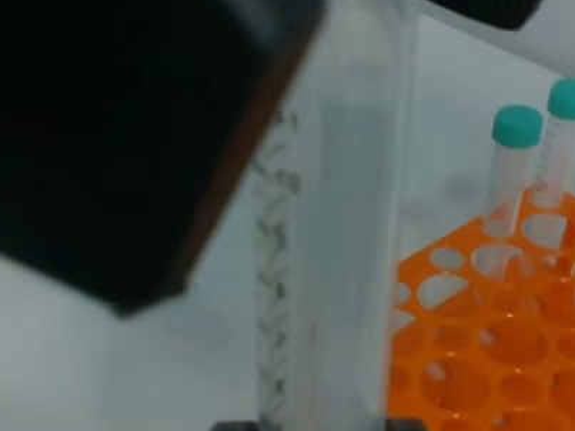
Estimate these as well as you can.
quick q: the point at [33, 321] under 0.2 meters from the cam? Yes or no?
no
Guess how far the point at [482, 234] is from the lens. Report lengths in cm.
42.6 centimeters from the camera.
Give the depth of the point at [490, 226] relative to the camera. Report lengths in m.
I'd say 0.426 meters.
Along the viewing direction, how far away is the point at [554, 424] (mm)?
Depth: 337 millimeters.
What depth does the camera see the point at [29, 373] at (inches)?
Roughly 16.8 inches from the viewpoint.
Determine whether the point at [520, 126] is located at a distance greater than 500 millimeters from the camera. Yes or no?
no
